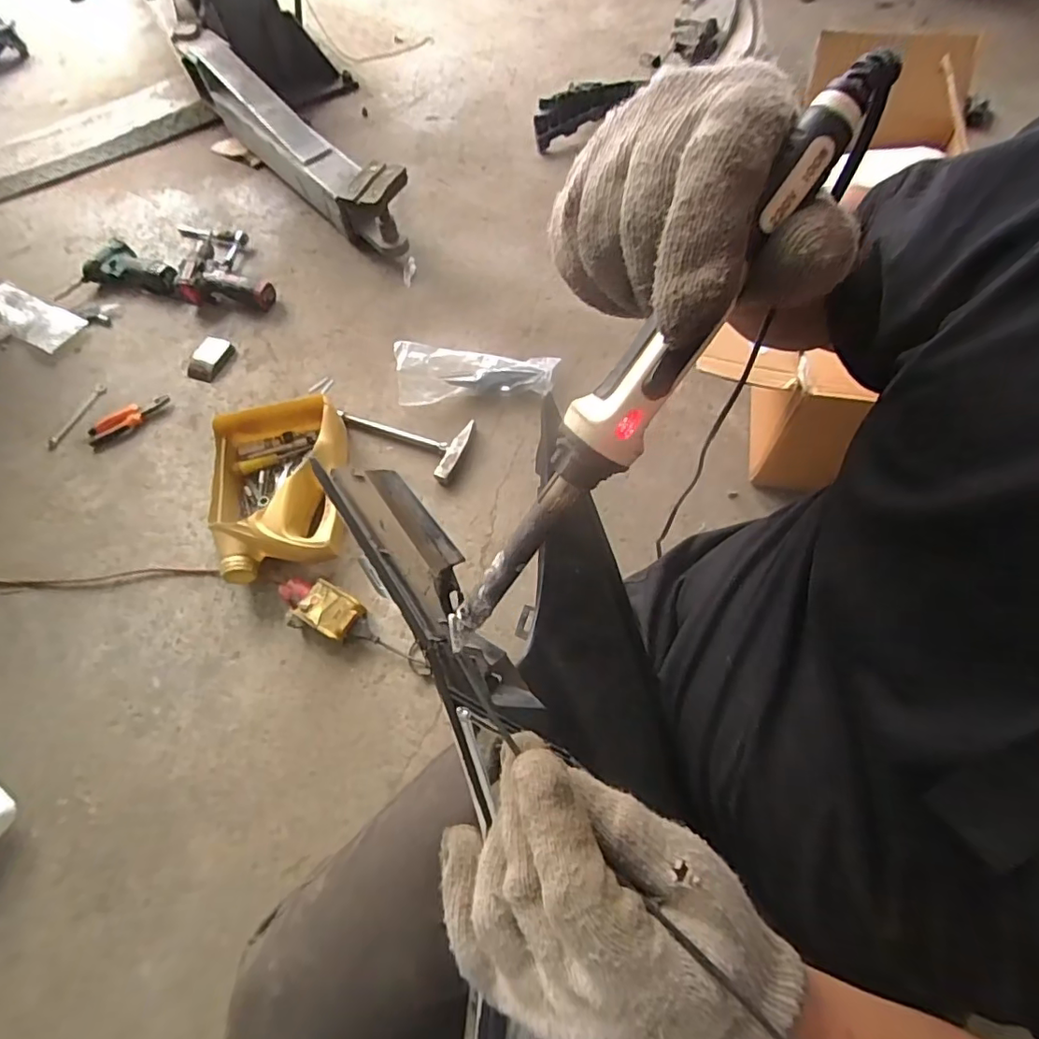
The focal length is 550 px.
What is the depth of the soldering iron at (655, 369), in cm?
19.0
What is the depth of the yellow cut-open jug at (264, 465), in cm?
91.4
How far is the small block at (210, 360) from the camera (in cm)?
110.6
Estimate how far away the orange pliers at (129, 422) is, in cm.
105.0
